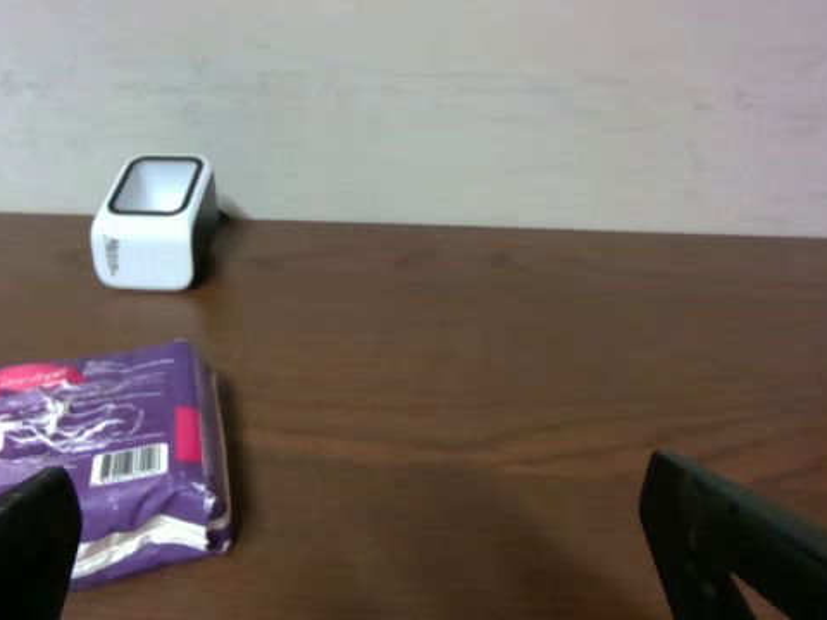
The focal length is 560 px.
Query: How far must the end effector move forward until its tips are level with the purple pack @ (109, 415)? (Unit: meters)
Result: 0.149 m.
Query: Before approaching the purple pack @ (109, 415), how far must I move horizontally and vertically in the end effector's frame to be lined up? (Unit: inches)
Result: It's 4.6 in left and 3.4 in down in the gripper's frame.
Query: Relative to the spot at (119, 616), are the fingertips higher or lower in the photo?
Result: The fingertips are higher in the photo.
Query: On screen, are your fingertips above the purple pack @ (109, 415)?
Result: No.
